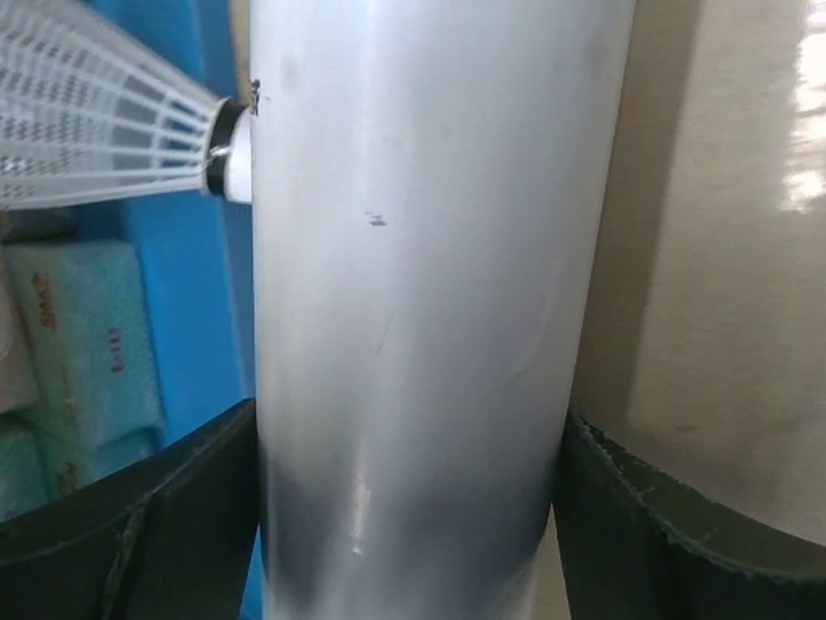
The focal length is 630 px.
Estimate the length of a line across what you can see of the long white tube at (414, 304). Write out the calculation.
Real size: about 5.5 cm
Edges: (256, 304), (583, 304)
Apparent size = 583 - 256 = 327 px
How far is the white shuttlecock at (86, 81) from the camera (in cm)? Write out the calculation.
Real size: about 4.9 cm
Edges: (84, 4), (90, 201)
Apparent size = sqrt((90 - 84)^2 + (201 - 4)^2) = 197 px
Depth = focal length * real size / apparent size = 630 * 4.9 / 197 = 15.7 cm
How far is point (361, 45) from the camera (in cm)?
8.1
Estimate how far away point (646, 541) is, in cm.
7.7
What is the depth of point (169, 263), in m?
0.21
